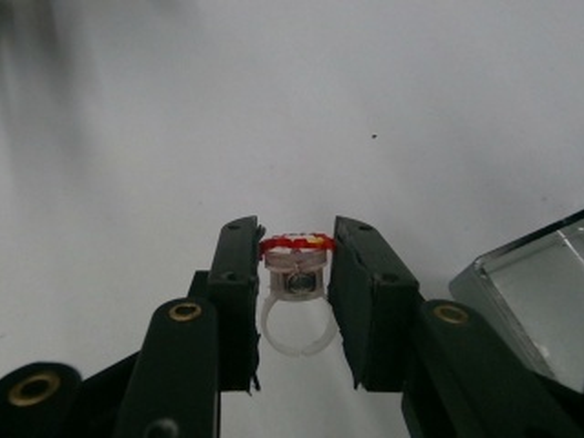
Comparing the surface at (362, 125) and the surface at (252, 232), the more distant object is the surface at (362, 125).
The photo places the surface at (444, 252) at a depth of 15.5 centimetres.
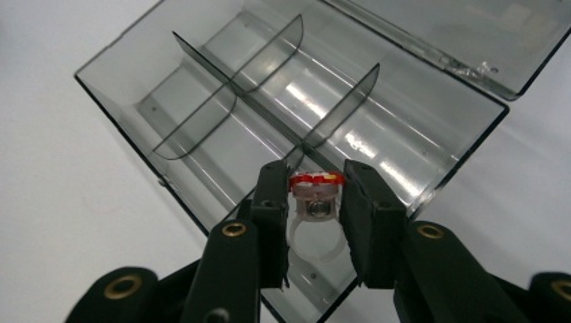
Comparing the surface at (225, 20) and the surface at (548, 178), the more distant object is the surface at (225, 20).
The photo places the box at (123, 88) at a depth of 19.1 centimetres.
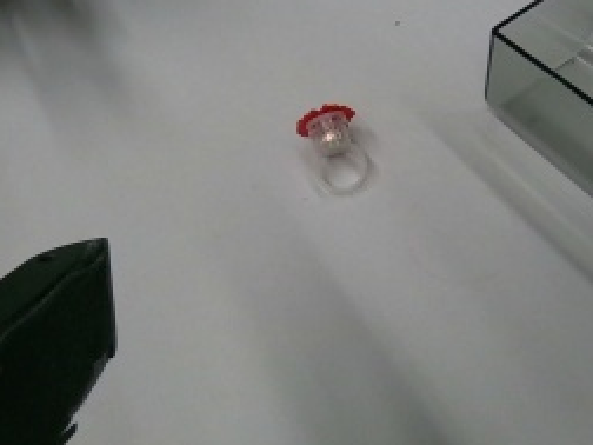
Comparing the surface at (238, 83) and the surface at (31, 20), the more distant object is the surface at (31, 20).
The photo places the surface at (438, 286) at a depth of 17.6 centimetres.
